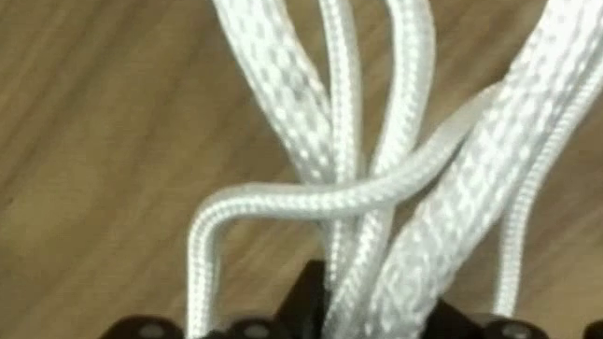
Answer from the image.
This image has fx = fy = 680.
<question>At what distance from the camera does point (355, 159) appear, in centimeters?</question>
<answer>about 15.4 cm</answer>
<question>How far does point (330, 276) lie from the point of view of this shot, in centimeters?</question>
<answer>about 15.4 cm</answer>
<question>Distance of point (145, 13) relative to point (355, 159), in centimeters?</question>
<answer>about 7.5 cm</answer>
